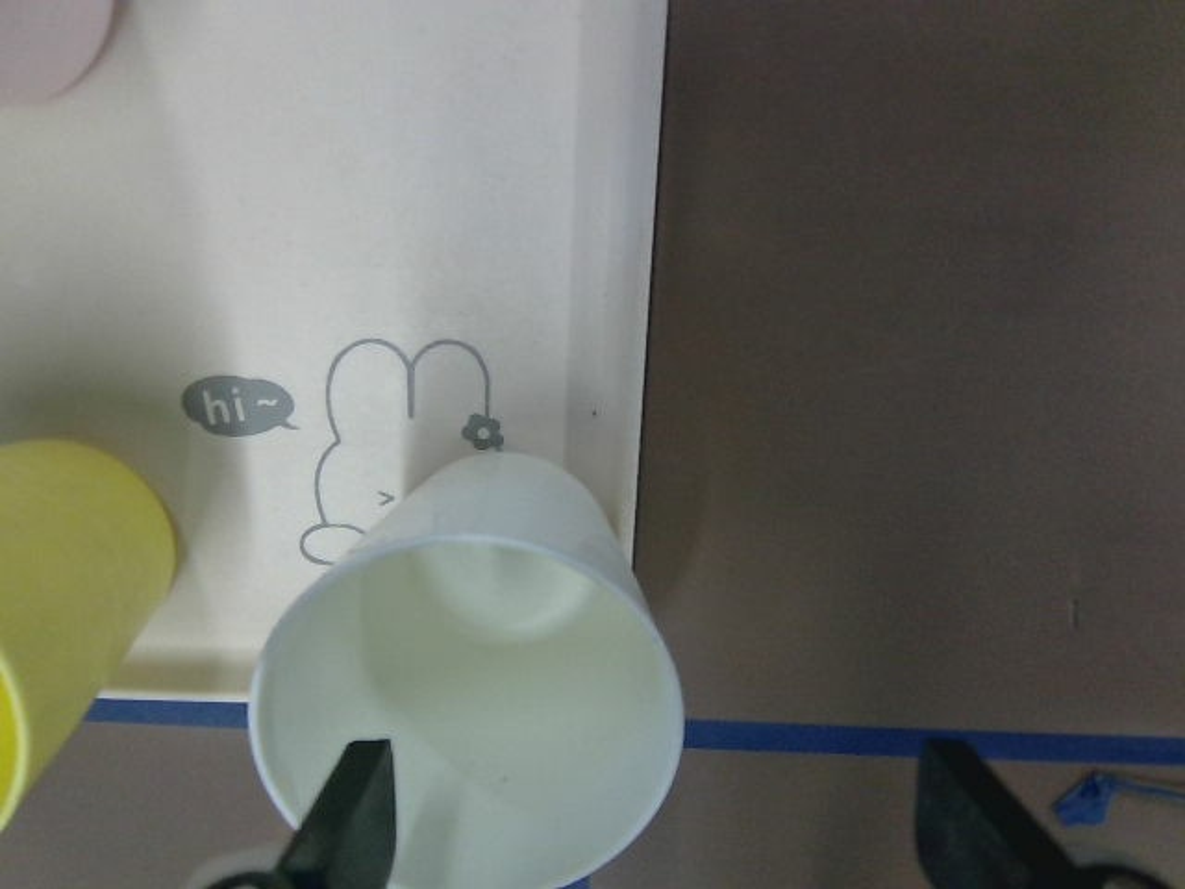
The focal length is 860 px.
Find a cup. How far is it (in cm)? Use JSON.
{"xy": [484, 638], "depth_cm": 24.2}
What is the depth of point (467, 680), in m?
0.23
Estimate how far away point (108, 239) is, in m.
0.21
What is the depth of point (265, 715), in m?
0.15
